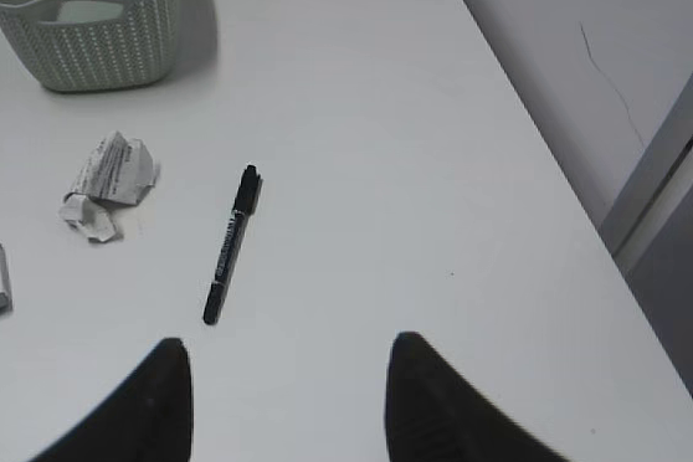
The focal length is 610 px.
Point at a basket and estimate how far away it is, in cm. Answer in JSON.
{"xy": [85, 37], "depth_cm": 47.1}
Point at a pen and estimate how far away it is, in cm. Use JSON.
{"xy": [250, 180], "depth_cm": 44.6}
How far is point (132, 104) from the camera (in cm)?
51.5
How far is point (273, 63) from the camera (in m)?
0.547
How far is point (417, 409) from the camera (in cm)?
9.9
